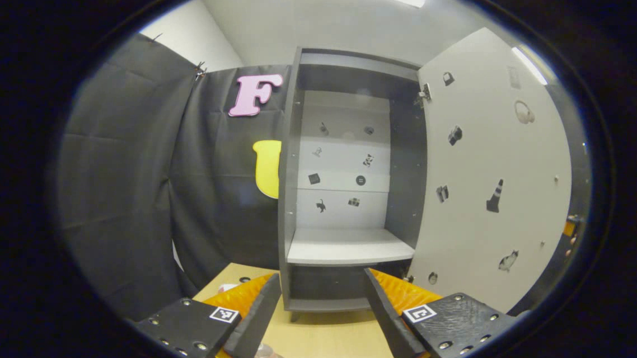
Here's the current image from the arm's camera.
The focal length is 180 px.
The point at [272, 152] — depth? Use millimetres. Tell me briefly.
The point at [272, 152] lies at roughly 833 millimetres from the camera.
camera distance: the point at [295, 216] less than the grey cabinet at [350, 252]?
no
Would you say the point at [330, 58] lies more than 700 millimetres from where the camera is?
no
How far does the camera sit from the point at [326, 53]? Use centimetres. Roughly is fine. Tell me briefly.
The camera sees the point at [326, 53] at a depth of 38 centimetres.
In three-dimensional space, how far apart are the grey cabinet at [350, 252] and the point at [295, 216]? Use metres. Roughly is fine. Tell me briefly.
The Euclidean distance from the grey cabinet at [350, 252] to the point at [295, 216] measures 0.24 metres.
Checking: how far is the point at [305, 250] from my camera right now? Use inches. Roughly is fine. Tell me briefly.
The depth of the point at [305, 250] is 18 inches.
